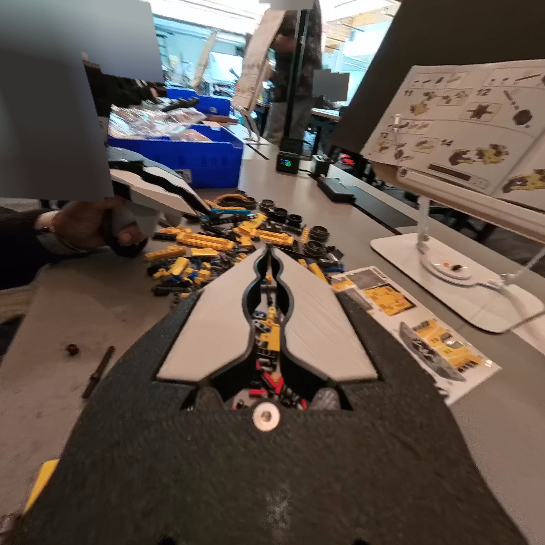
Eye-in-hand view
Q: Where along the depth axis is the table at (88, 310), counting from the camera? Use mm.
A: It's roughly 249 millimetres from the lens.
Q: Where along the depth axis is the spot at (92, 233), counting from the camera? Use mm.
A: It's roughly 290 millimetres from the lens.
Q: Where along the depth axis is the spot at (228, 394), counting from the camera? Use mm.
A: It's roughly 71 millimetres from the lens.
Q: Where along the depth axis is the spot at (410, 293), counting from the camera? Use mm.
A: It's roughly 336 millimetres from the lens.
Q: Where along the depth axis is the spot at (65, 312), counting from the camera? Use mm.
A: It's roughly 243 millimetres from the lens.
